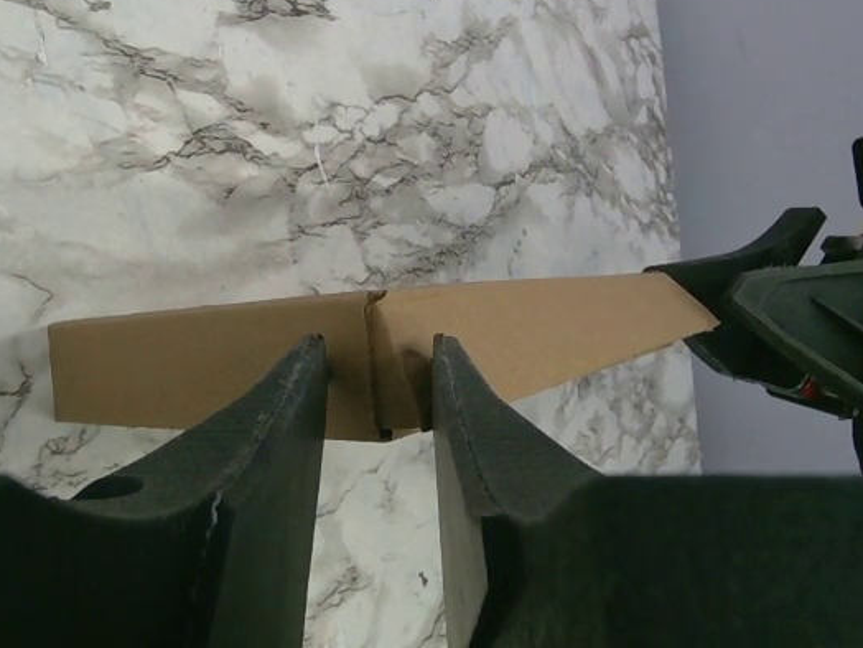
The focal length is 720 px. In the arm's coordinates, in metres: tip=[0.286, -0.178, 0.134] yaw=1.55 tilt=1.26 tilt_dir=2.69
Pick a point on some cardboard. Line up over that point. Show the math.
Cardboard: at (153, 368)
Going straight down, the gripper lands at: (375, 351)
Gap right in the image ≈ -0.006 m
Gap up in the image ≈ -0.002 m
Image right, in the arm's axes = (cos(yaw), sin(yaw)) = (cos(1.55), sin(1.55)) = (0.021, 1.000)
Image up, in the arm's axes = (-sin(yaw), cos(yaw)) = (-1.000, 0.021)
Move = gap right · image right + gap up · image up = -0.006 · (0.021, 1.000) + (-0.002) · (-1.000, 0.021) = (0.002, -0.006) m
Goal = tip + move = (0.286, -0.178) + (0.002, -0.006) = (0.288, -0.184) m
Length of the move = √(0.002² + (-0.006)²) = 0.006 m
Lined up already (within 0.02 m)? 0.006 < 0.02, so yes
